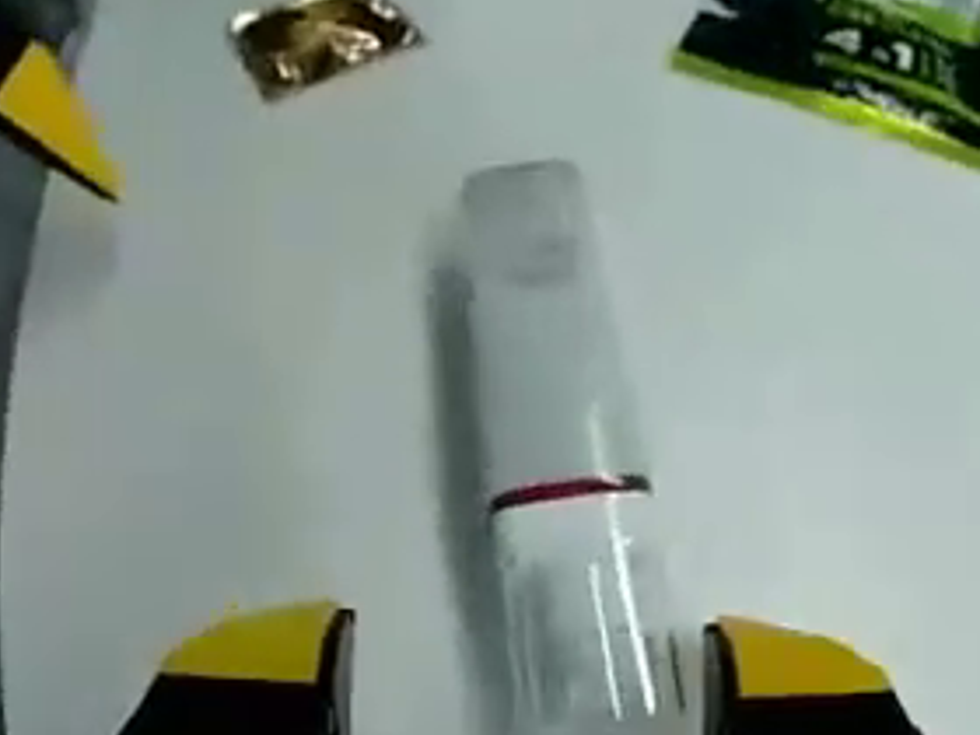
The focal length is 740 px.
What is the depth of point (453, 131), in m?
0.22
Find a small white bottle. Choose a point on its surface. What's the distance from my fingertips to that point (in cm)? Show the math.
Where the fingertips would meet: at (568, 584), depth ≈ 12.8 cm
Small white bottle: at (596, 656), depth ≈ 10.2 cm
Ahead = object depth - fingertip depth = 10.2 - 12.8 = -2.6 cm
Right of the fingertips ≈ 0.2 cm
Down from the fingertips ≈ 0.2 cm
Distance = √(ahead² + right² + down²) = √((-2.6)² + 0.2² + 0.2²) = 2.6 cm
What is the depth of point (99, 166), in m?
0.17
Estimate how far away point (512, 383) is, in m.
0.13
